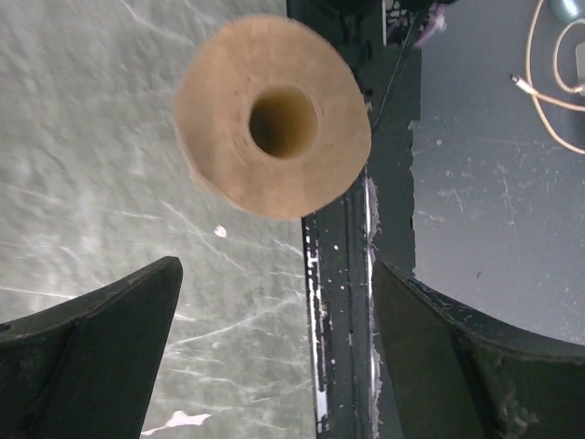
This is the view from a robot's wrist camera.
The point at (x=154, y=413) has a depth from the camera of 319 millimeters.
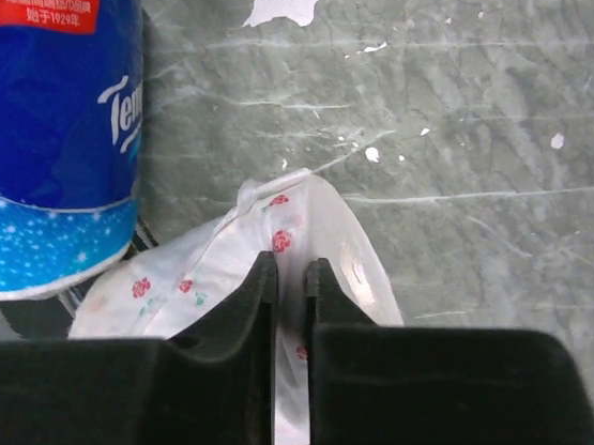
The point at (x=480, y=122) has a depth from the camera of 207 millimeters.
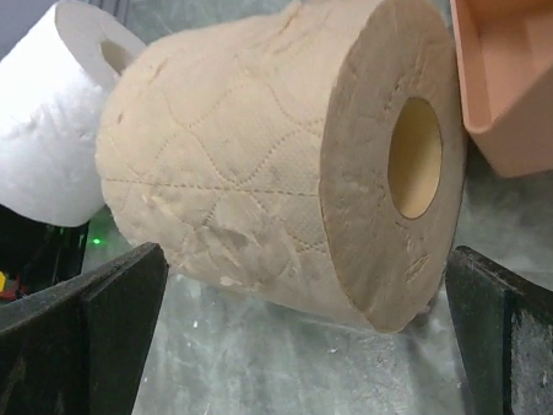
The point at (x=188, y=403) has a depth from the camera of 258 millimeters.
